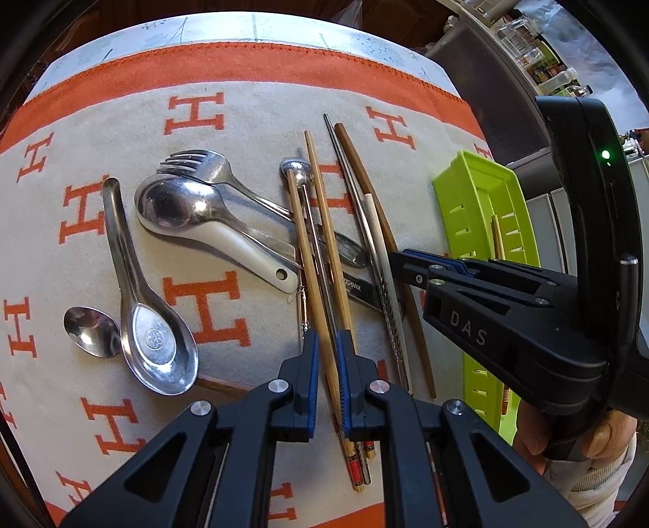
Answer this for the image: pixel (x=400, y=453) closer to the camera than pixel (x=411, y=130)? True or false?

true

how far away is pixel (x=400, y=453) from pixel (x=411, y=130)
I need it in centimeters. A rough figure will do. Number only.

26

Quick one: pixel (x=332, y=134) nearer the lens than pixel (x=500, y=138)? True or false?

true

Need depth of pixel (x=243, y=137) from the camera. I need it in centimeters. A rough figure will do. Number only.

15

